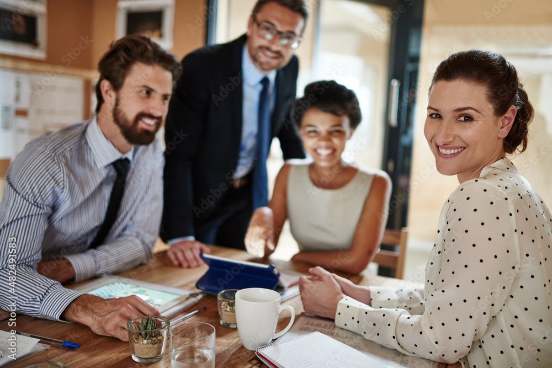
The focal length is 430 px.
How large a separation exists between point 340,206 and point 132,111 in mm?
968

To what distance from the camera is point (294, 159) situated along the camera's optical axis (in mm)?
2516

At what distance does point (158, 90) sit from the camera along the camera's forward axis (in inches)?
66.4

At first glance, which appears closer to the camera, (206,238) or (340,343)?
(340,343)

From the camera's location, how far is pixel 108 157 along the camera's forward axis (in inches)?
61.2

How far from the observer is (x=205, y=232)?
7.99 ft

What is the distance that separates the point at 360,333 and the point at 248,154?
1455 millimetres

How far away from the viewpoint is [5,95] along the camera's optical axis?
259 centimetres

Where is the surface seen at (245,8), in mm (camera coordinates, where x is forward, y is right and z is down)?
(3473, -242, -1413)

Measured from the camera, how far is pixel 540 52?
8.93ft

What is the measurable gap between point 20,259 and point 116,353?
1.72ft

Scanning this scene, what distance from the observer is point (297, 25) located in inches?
82.6

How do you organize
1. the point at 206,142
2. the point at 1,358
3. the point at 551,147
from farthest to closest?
the point at 551,147
the point at 206,142
the point at 1,358

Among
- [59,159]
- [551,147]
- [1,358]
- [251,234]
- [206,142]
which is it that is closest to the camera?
[1,358]

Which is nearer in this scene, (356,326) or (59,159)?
(356,326)

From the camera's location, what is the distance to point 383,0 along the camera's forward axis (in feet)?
9.77

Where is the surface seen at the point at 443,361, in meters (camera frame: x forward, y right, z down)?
(0.93, 0.36, 0.38)

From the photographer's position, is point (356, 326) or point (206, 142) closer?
point (356, 326)

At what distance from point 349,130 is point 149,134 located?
893mm

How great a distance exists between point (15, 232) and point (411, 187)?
8.17ft

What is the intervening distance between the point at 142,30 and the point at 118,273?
239 cm

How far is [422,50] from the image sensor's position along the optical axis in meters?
2.94

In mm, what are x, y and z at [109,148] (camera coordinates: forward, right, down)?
(1557, -601, -128)
